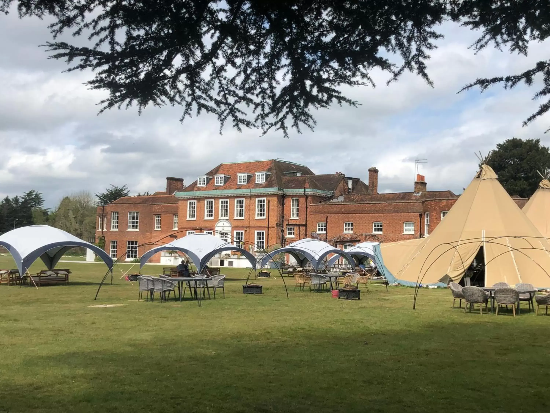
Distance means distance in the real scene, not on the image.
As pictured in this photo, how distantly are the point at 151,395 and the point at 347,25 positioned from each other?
184 inches

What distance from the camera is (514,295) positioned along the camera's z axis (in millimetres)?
14742

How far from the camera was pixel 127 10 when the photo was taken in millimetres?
4758

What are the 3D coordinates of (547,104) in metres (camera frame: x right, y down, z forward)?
(2.45, -0.91, 4.96)

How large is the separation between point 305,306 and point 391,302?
3358mm

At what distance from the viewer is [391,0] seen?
4.91 meters

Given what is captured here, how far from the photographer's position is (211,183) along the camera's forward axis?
50.2 m

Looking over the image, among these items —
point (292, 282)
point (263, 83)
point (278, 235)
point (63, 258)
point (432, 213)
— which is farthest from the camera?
point (63, 258)

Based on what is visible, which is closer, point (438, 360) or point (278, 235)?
point (438, 360)

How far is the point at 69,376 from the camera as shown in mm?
7344

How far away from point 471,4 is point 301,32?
5.21ft

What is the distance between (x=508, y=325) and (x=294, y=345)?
5993 millimetres

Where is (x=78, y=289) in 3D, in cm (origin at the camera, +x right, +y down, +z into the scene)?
(-776, 325, 2175)

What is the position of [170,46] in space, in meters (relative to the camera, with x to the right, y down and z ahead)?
(-0.97, -1.47, 5.10)

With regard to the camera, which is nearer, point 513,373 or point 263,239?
point 513,373

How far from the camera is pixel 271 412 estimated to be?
602 centimetres

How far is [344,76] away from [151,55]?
191 cm

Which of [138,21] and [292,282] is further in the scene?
[292,282]

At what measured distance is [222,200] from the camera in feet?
160

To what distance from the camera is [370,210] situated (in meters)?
41.5

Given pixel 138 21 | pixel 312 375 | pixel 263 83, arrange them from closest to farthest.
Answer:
pixel 138 21, pixel 263 83, pixel 312 375

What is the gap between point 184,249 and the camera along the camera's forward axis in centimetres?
2627

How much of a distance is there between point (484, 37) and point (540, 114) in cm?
99
